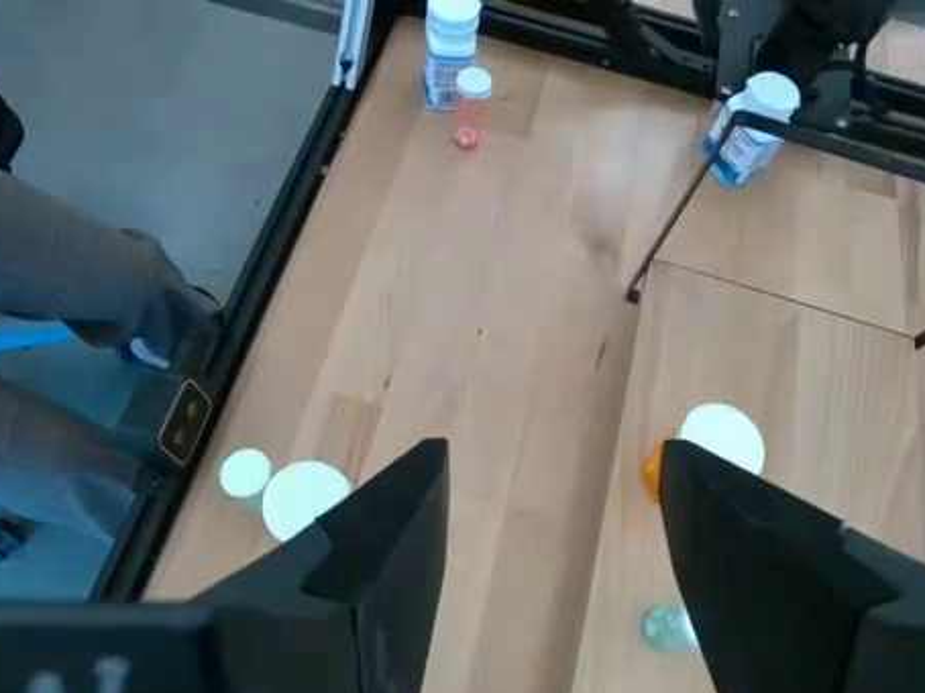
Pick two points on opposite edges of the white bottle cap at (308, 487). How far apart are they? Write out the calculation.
Real span: about 4.1 cm
Edges: (266, 520), (332, 469)
Span in pixels = sqrt((332 - 266)^2 + (520 - 469)^2) = 83 px
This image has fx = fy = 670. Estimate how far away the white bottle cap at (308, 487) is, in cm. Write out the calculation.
Depth = focal length * real span / span in pixels = 670 * 4.1 / 83 = 33.1 cm
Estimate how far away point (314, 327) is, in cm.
46.1
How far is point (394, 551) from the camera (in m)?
0.072
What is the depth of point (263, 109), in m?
1.549
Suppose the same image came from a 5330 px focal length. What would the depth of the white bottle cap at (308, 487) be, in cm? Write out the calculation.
Depth = focal length * real span / span in pixels = 5330 * 4.1 / 83 = 263.3 cm
